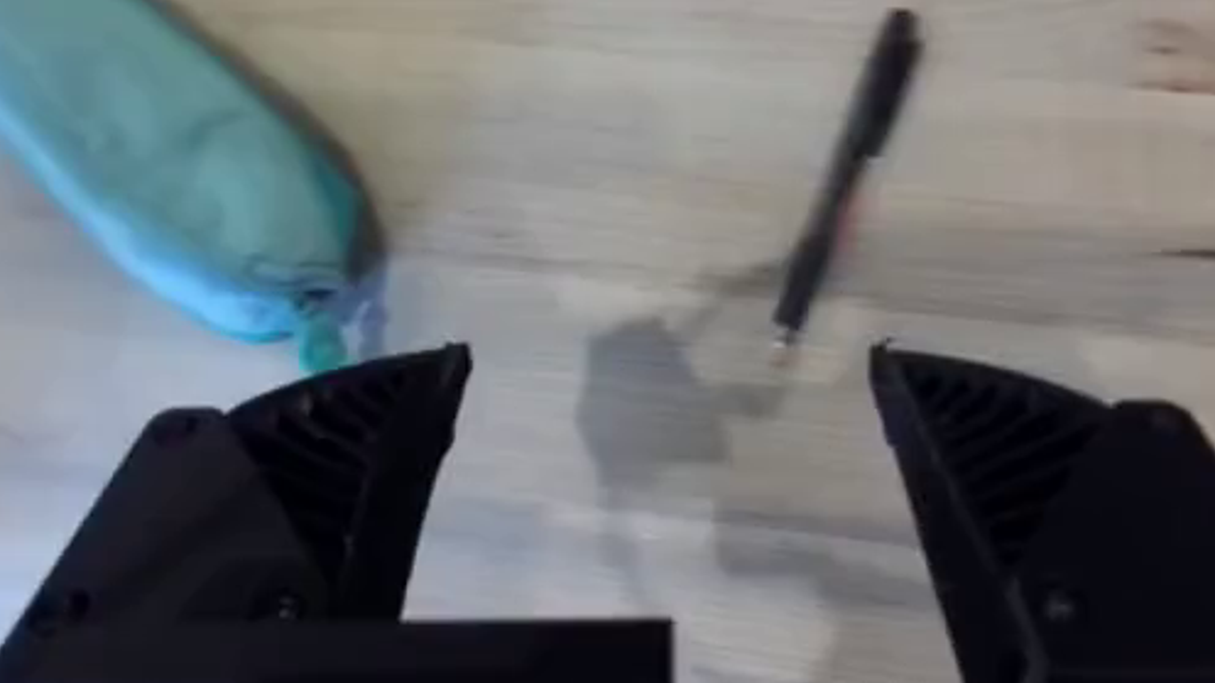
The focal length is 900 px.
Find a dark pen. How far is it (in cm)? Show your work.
Location: (900, 42)
Edges: (779, 346), (912, 12)
Size in pixels = sqrt((912 - 779)^2 + (346 - 12)^2) = 360 px
Actual size: about 13.6 cm
Depth = focal length * actual size / size in pixels = 900 * 13.6 / 360 = 34.0 cm
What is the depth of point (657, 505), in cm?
35.4
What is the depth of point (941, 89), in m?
0.345
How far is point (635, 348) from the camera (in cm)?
35.6
